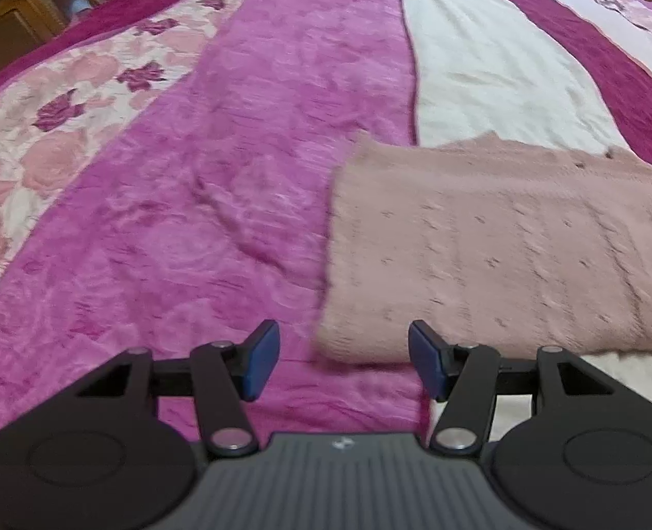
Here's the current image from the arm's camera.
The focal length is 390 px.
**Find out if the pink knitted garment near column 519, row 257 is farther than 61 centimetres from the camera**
no

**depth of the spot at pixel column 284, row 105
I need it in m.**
~0.422 metres

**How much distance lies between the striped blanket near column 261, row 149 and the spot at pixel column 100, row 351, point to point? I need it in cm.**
~24.3 centimetres

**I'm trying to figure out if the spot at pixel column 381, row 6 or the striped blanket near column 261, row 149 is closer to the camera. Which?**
the striped blanket near column 261, row 149

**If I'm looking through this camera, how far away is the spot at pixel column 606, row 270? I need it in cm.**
~23.3 centimetres

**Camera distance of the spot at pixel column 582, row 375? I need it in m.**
~0.075 metres

